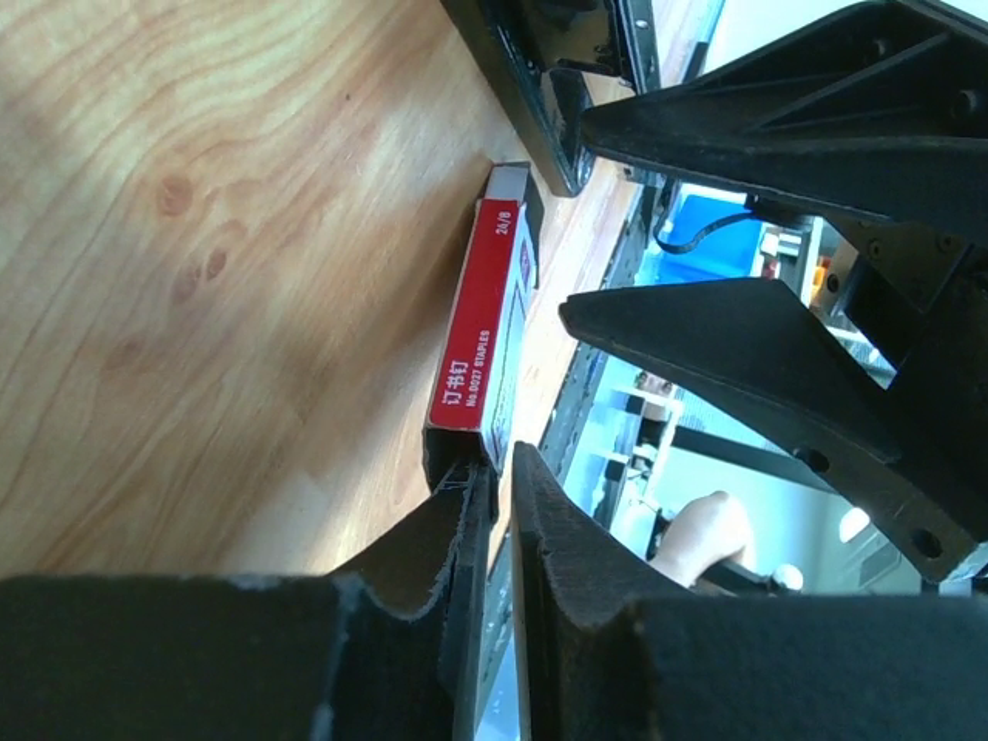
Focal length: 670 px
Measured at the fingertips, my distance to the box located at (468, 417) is 29 mm.
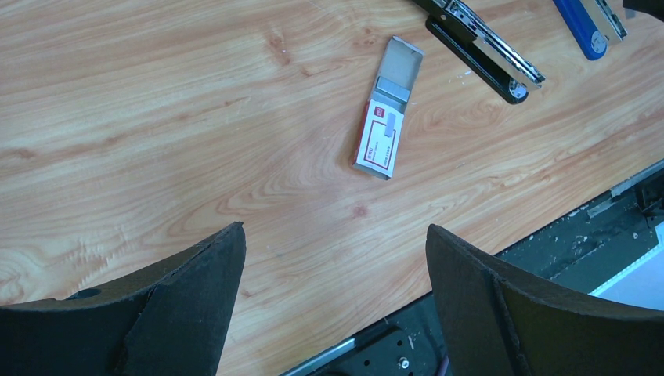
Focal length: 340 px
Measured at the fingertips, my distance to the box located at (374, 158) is 171 mm.
